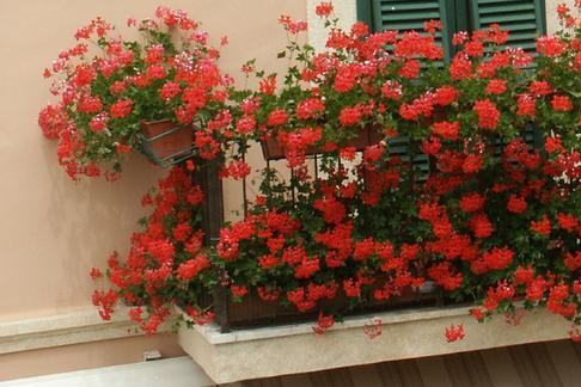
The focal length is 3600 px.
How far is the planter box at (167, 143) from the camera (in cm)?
1420.3
